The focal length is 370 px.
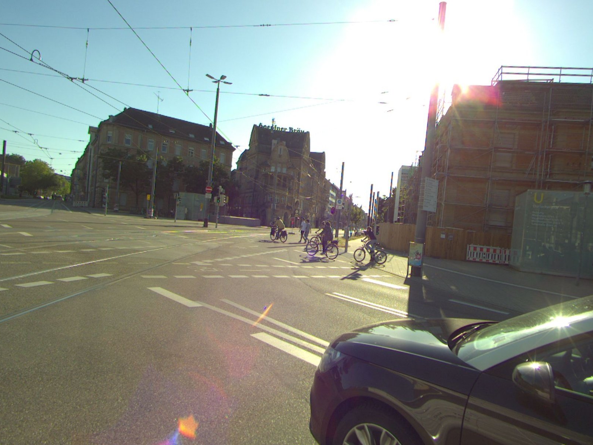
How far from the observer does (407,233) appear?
26.2 metres

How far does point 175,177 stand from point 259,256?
65.8m

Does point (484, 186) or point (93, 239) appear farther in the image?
point (484, 186)

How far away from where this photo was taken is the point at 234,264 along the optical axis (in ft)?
38.1

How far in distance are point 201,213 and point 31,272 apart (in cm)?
5439

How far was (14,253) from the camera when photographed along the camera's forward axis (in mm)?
9448

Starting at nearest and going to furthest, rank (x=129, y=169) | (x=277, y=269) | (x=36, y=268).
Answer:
(x=36, y=268), (x=277, y=269), (x=129, y=169)

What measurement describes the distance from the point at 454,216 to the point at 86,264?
25.1 m

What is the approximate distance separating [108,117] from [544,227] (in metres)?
72.9

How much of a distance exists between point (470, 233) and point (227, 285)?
20.1m

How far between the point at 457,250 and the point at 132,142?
6558 centimetres

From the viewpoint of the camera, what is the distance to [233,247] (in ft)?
56.5

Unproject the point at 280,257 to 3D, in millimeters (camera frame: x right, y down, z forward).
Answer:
(-685, 1452, 15653)

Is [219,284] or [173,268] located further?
[173,268]

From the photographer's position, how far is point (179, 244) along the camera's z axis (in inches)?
650

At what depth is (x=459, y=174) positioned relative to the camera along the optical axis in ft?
86.0

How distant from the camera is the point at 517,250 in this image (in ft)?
63.3

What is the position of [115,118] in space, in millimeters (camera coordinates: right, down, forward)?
(-33906, -18776, 71287)

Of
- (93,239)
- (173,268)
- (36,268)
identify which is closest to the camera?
(36,268)

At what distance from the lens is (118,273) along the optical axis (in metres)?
8.02

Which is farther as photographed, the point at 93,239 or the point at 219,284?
the point at 93,239

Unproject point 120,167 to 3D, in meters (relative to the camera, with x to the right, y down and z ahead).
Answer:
(-29.37, -8.76, 63.46)

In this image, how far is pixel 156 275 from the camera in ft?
27.2
